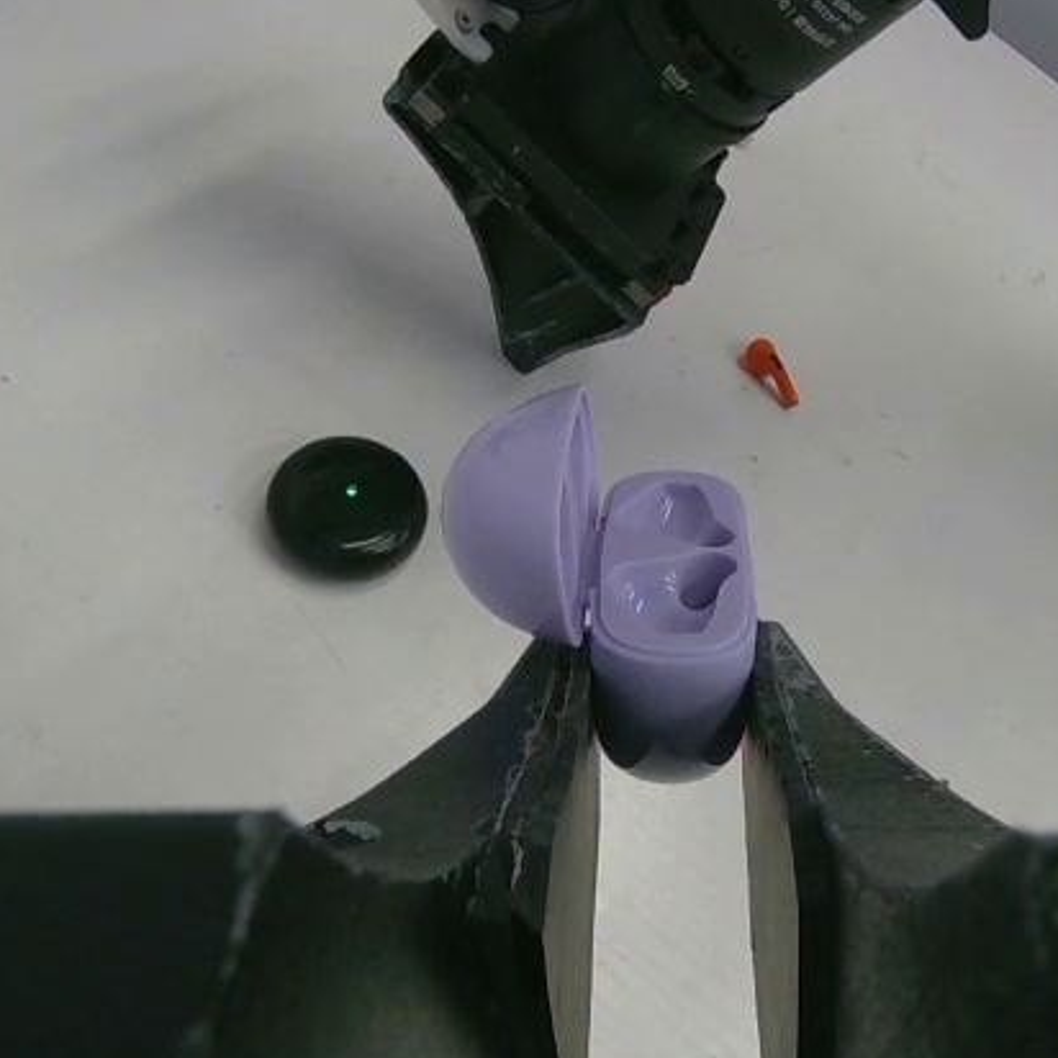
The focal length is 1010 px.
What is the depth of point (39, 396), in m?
0.314
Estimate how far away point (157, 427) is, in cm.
32.2
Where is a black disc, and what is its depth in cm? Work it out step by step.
Position in the image: (347, 502)
Opposite edges: (347, 437), (347, 576)
Size in pixels = 576 - 437 = 139 px
Real size: about 4.6 cm
Distance from the camera = focal length * real size / size in pixels = 1010 * 4.6 / 139 = 33.4 cm
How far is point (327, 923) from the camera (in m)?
0.042
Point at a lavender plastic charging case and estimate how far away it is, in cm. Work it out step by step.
Position in the image: (643, 571)
Opposite edges: (501, 419), (739, 703)
Size in pixels = sqrt((739 - 501)^2 + (703 - 419)^2) = 371 px
Real size: about 4.6 cm
Distance from the camera = focal length * real size / size in pixels = 1010 * 4.6 / 371 = 12.5 cm
